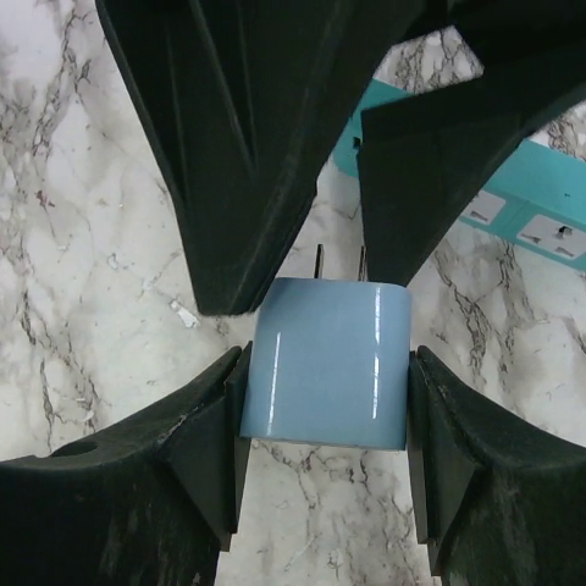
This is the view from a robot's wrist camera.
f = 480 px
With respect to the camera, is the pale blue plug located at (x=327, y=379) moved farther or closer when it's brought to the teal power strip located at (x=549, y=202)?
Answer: farther
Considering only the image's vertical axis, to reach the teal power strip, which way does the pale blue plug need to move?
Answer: up
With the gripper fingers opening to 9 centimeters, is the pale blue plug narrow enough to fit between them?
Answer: yes
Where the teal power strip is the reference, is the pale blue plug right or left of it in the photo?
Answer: left
